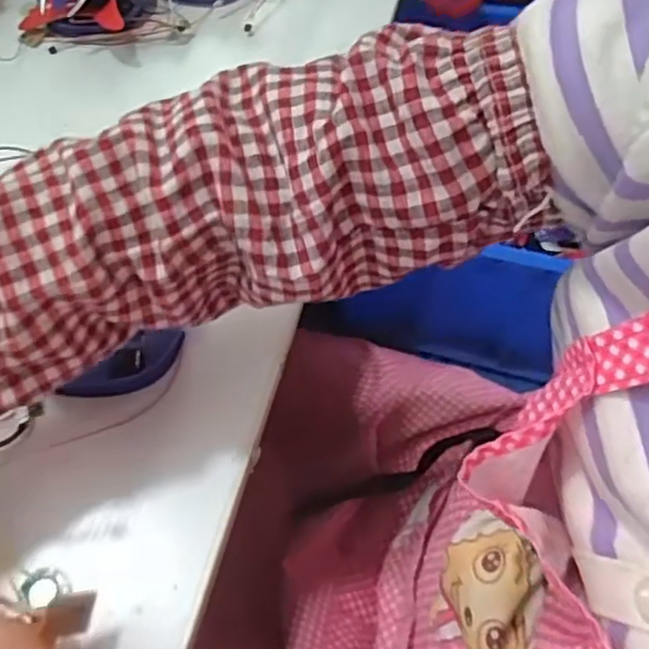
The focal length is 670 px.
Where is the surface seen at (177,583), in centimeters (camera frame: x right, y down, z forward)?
(-8.1, 13.1, 37.3)

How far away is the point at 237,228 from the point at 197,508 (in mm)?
187

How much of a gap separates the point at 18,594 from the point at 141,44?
452 millimetres

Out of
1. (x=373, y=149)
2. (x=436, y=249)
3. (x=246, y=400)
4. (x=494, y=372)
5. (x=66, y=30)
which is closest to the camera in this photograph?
(x=373, y=149)

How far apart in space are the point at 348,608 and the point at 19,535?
10.98 inches

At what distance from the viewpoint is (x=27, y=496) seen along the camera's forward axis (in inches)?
14.87

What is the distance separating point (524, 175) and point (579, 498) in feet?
0.449

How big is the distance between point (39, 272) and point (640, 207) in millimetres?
230

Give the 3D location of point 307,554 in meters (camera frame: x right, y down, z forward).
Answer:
(-0.021, 0.173, 0.579)

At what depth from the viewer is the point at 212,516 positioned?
1.283ft

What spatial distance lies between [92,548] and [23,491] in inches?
1.99

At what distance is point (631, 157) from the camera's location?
0.777 feet

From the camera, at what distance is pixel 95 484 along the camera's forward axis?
1.276ft

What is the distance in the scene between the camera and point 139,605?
366mm

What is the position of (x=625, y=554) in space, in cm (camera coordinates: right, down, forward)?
(10.3, 7.7, 28.7)

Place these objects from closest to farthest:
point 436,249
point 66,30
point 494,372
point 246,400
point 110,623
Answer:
point 436,249
point 110,623
point 246,400
point 66,30
point 494,372

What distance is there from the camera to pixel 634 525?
0.948ft

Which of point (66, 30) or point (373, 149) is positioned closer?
point (373, 149)

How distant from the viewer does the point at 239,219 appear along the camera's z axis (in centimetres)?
27.1

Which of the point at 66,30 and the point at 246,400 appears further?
the point at 66,30

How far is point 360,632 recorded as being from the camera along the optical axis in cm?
54.7

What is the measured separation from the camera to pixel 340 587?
0.576m
